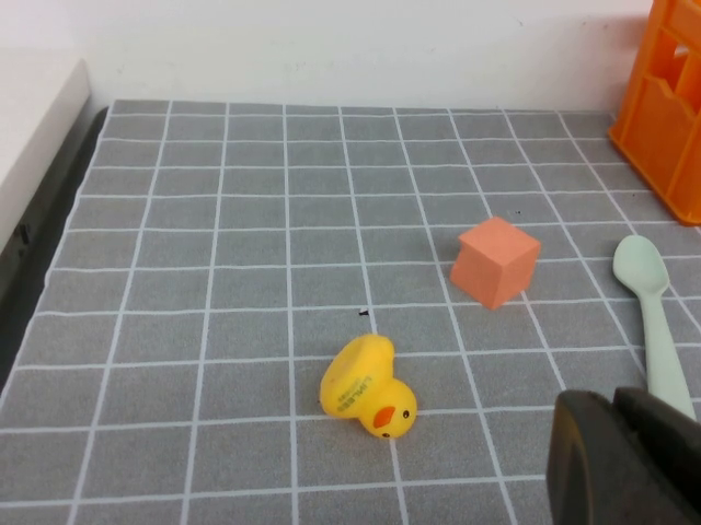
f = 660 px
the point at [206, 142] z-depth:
57 centimetres.
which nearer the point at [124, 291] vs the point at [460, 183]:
The point at [124, 291].
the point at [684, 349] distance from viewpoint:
41 centimetres.
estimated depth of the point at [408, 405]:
33 centimetres.
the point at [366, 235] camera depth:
48 centimetres.
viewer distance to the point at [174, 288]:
43 centimetres.
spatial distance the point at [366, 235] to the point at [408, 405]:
17 centimetres.
